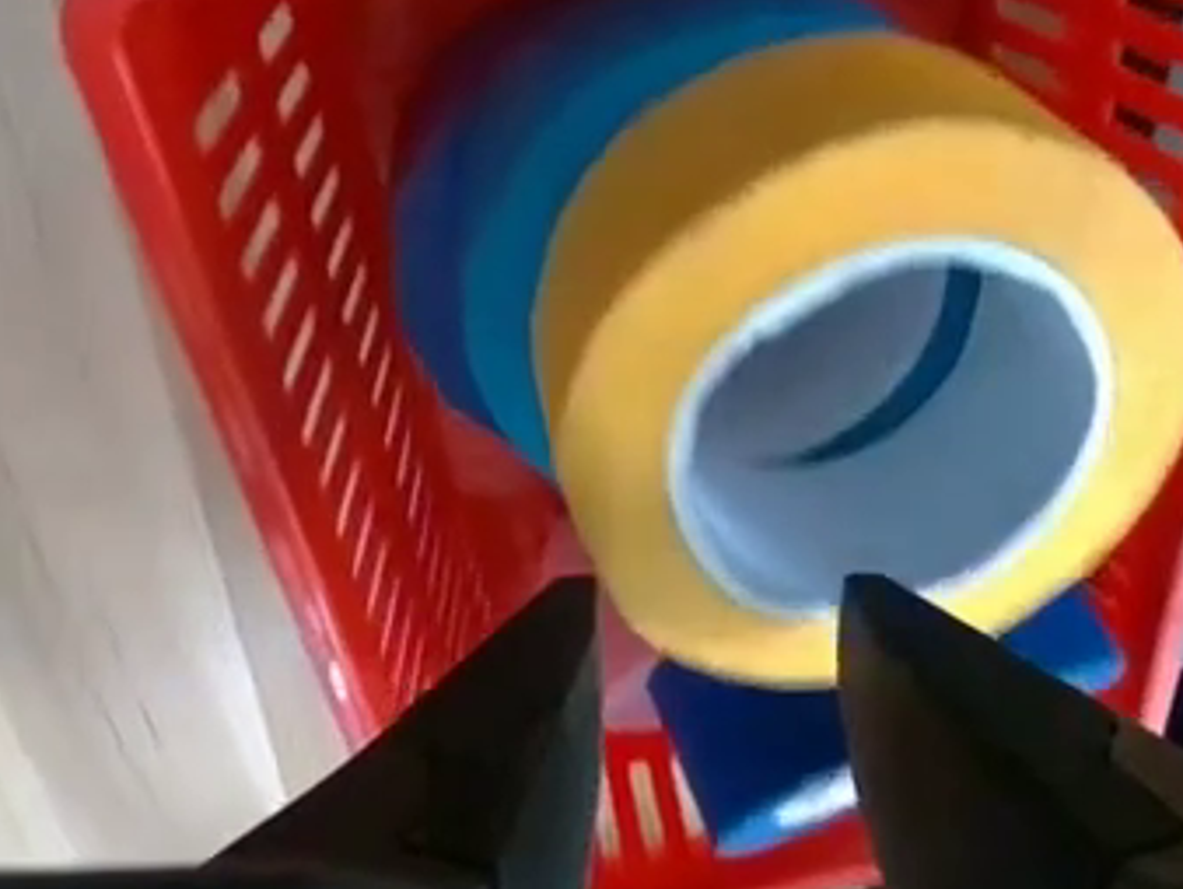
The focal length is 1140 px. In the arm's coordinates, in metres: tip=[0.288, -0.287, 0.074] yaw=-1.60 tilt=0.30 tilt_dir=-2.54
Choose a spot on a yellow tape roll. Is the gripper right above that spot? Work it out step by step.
Yellow tape roll: at (890, 351)
Going straight down, the gripper lands at: (737, 613)
Error right in the image: about 0.021 m
Error up in the image: about 0.016 m
Image right, in the arm's axes = (cos(yaw), sin(yaw)) = (cos(-1.60), sin(-1.60)) = (-0.029, -1.000)
Image up, in the arm's axes = (-sin(yaw), cos(yaw)) = (1.000, -0.029)
Move = error right * image right + error up * image up = 0.021 * (-0.029, -1.000) + 0.016 * (1.000, -0.029) = (0.015, -0.021) m
Goal = tip + move = (0.288, -0.287) + (0.015, -0.021) = (0.303, -0.308) m
Length of the move = sqrt(0.015^2 + (-0.021)^2) = 0.026 m
Lined up (within 0.02 m)? 0.026 >= 0.02, so no
